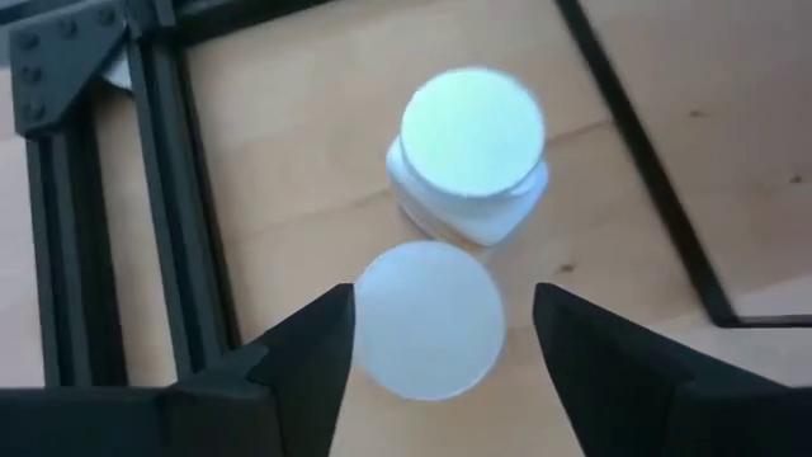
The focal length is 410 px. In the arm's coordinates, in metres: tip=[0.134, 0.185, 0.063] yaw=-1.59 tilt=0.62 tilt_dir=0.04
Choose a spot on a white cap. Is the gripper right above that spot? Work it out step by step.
White cap: pixel (430, 319)
Going straight down, the gripper lands at: (446, 306)
Error right in the picture ≈ -0.004 m
Error up in the picture ≈ -0.003 m
Picture right, in the arm's axes = (cos(yaw), sin(yaw)) = (cos(-1.59), sin(-1.59)) = (-0.019, -1.000)
Picture up, in the arm's axes = (-sin(yaw), cos(yaw)) = (1.000, -0.019)
Move = error right * picture right + error up * picture up = -0.004 * (-0.019, -1.000) + (-0.003) * (1.000, -0.019) = (-0.003, 0.004) m
Goal = tip + move = (0.134, 0.185) + (-0.003, 0.004) = (0.131, 0.189) m
Length of the move = sqrt((-0.003)^2 + 0.004^2) = 0.005 m
Lined up (within 0.02 m)? 0.005 < 0.02, so yes
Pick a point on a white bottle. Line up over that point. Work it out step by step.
White bottle: pixel (472, 141)
Going straight down, the gripper lands at: (446, 306)
Error right in the picture ≈ 0.008 m
Error up in the picture ≈ 0.042 m
Picture right, in the arm's axes = (cos(yaw), sin(yaw)) = (cos(-1.59), sin(-1.59)) = (-0.019, -1.000)
Picture up, in the arm's axes = (-sin(yaw), cos(yaw)) = (1.000, -0.019)
Move = error right * picture right + error up * picture up = 0.008 * (-0.019, -1.000) + 0.042 * (1.000, -0.019) = (0.042, -0.009) m
Goal = tip + move = (0.134, 0.185) + (0.042, -0.009) = (0.176, 0.176) m
Length of the move = sqrt(0.042^2 + (-0.009)^2) = 0.043 m
Lined up before the move (within 0.02 m)? 0.043 >= 0.02, so no
